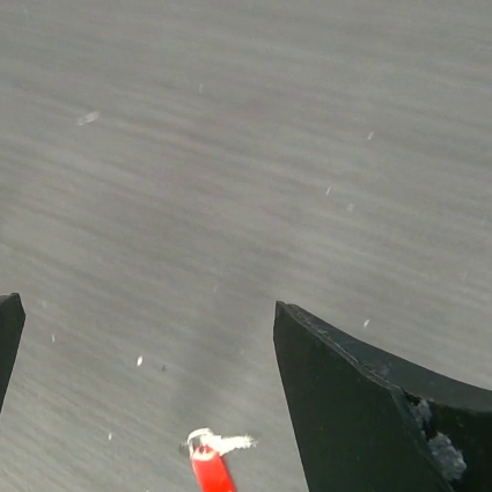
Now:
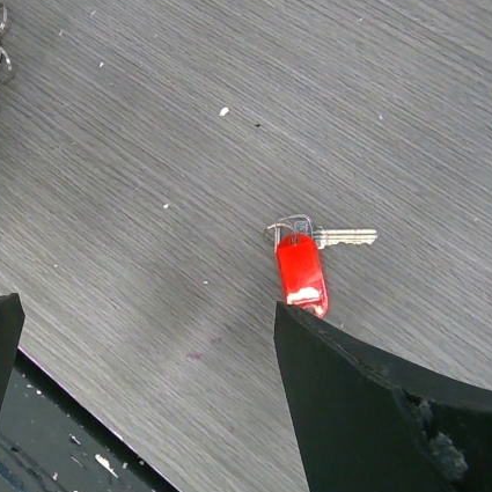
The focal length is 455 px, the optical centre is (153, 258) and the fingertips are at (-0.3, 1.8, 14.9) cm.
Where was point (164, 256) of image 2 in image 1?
[114, 476]
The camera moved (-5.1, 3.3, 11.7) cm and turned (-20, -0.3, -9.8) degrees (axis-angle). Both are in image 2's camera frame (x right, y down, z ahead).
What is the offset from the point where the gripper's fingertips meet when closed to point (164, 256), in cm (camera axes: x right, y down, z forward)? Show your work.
Match in image 1: (114, 476)
Lens distortion: small
Corrected for the turn = (114, 476) rotated by (20, 0.3, 9.8) degrees = (100, 295)
Disparity in x = 100 - 164 = -64 px
Pixels from centre = 100 - 153 = -53 px
Depth = (focal length * move right - pixels from centre * move ahead) / disparity = (455 * (-5.1) - (-53) * 11.7) / (-64) = (-2320.5 - (-620.1)) / (-64) = -1700.4 / (-64) = 26.6 cm
Right of the camera = (x - centre x) * depth / focal length = (164 - 153) * 26.6 / 455 = 0.6 cm
Down from the camera = (y - centre y) * depth / focal length = (256 - 258) * 26.6 / 455 = -0.1 cm
From the fingertips = (right, down, depth) - fingertips = (0.6, -0.1, 26.6) - (-0.3, 1.8, 14.9) = (0.9, -1.9, 11.7) cm
If I closed now, would that point be between the fingertips? no
